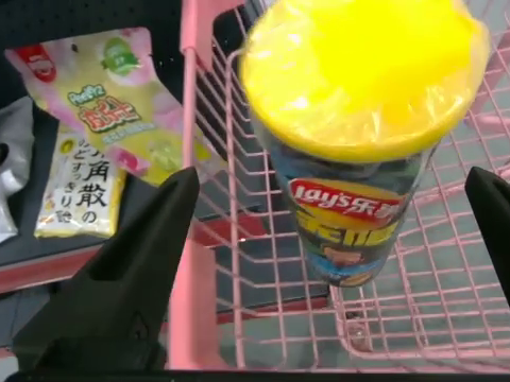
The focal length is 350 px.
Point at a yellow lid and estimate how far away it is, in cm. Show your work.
Location: (362, 68)
Endpoints: (242, 81), (480, 81)
Span in the image = 480 − 242 = 238 px
True span ≈ 6.4 cm
Depth = focal length × true span ÷ span in the image = 350 × 6.4 ÷ 238 = 9.4 cm
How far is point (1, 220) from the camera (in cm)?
51.3
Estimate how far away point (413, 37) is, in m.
0.09
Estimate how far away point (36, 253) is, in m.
0.50
